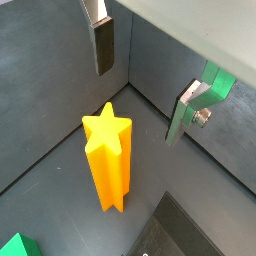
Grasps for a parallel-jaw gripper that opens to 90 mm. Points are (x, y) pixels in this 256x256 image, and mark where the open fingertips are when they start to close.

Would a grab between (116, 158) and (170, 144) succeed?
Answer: No

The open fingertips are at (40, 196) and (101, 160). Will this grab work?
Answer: No

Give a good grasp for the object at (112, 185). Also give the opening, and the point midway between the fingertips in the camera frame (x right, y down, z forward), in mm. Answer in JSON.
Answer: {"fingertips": [[79, 156], [140, 143]], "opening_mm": 73, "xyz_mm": [-17, 18, 186]}

